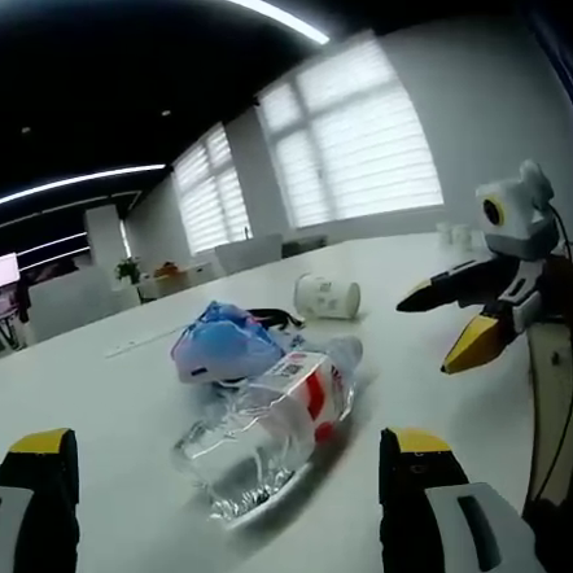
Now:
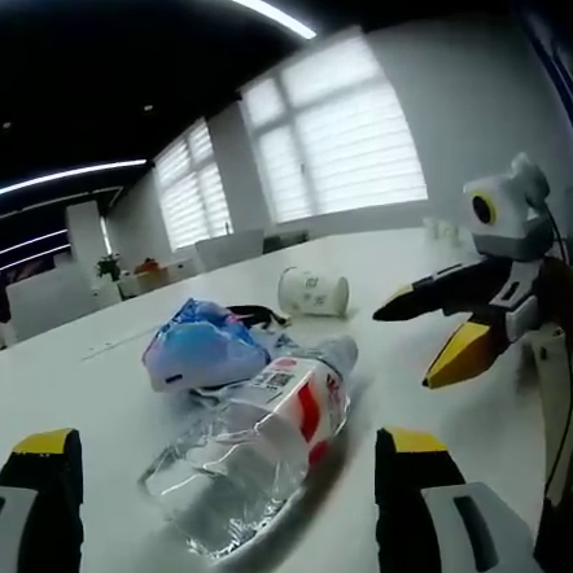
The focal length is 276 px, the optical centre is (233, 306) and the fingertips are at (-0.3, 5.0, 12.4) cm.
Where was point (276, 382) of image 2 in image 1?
[288, 371]
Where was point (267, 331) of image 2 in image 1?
[284, 332]
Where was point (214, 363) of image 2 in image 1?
[236, 358]
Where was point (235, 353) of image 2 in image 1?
[254, 349]
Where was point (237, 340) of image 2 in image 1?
[257, 338]
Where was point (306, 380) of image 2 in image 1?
[314, 370]
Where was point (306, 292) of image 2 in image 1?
[320, 296]
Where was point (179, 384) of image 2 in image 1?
[203, 376]
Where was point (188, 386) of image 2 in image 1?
[211, 379]
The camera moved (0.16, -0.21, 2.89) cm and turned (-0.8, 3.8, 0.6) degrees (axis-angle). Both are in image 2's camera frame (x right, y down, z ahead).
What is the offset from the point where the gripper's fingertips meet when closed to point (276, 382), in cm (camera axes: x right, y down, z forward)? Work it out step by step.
In image 1: (288, 371)
Lens distortion: small
Corrected for the turn = (288, 371) rotated by (0.8, -3.8, -0.6) degrees = (270, 366)
Disparity in y = 366 - 382 = -16 px
Pixels from centre = 366 - 306 = 60 px
Depth = (focal length * move down - pixels from centre * move ahead) / disparity = (276 * (-0.21) - 60 * 2.89) / (-16) = (-57.96 - 173.4) / (-16) = -231.36 / (-16) = 14.5 cm
Right of the camera = (x - centre x) * depth / focal length = (276 - 233) * 14.5 / 276 = 2.3 cm
Down from the camera = (y - centre y) * depth / focal length = (382 - 306) * 14.5 / 276 = 4.0 cm
Offset = (right, down, depth) - fingertips = (2.3, 4.0, 14.5) - (-0.3, 5.0, 12.4) = (2.6, -1.0, 2.1) cm
If I closed now, would that point be between the fingertips? no
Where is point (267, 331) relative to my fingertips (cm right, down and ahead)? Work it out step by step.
In image 1: (284, 332)
Lens distortion: small
Corrected for the turn = (284, 332) rotated by (0.8, -3.8, -0.6) degrees = (265, 327)
Disparity in y = 327 - 331 = -4 px, too small to triangulate
Depth by eye: about 34.8 cm
Right of the camera = (x - centre x) * depth / focal length = (267 - 233) * 34.8 / 276 = 4.3 cm
Down from the camera = (y - centre y) * depth / focal length = (331 - 306) * 34.8 / 276 = 3.2 cm
Offset = (right, down, depth) - fingertips = (4.3, 3.2, 34.8) - (-0.3, 5.0, 12.4) = (4.6, -1.8, 22.4) cm
If I closed now, would that point be between the fingertips? no
